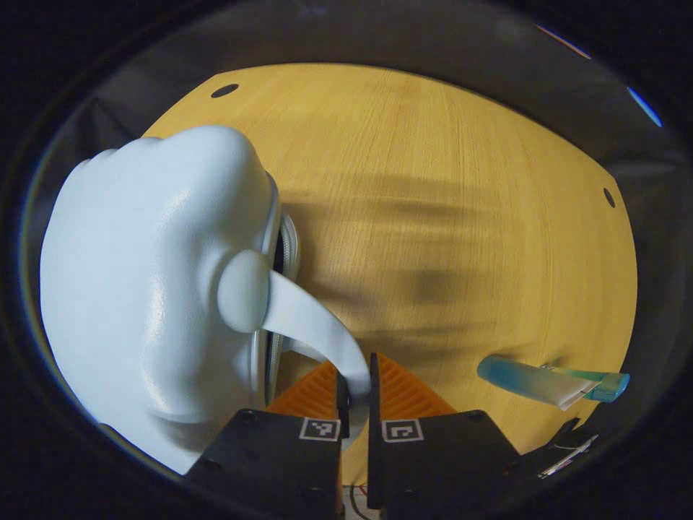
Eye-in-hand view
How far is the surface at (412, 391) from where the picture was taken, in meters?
0.092 meters.
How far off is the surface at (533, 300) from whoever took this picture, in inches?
7.4 inches.
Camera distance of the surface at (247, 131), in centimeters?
23.4 centimeters.
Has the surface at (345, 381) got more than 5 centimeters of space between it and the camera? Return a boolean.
True
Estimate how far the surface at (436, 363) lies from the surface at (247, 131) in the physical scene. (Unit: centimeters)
36.4 centimeters.
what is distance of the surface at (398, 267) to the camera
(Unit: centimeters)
19.6 centimeters.
